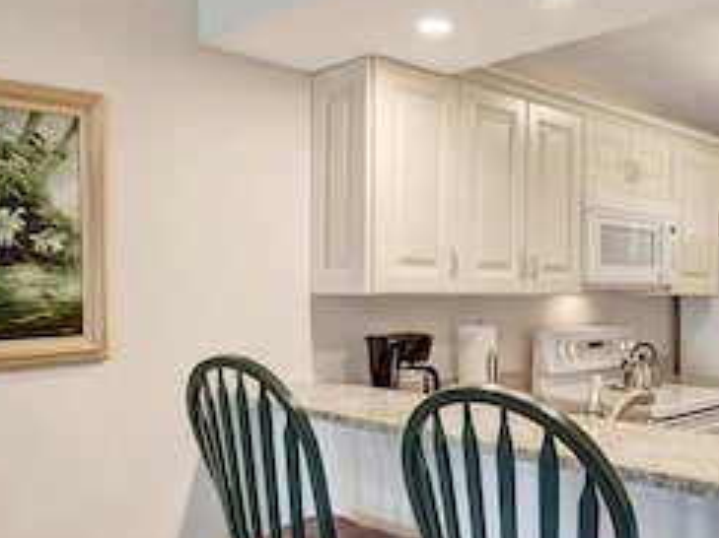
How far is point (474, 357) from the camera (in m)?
3.215
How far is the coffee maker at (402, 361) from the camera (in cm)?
287.7
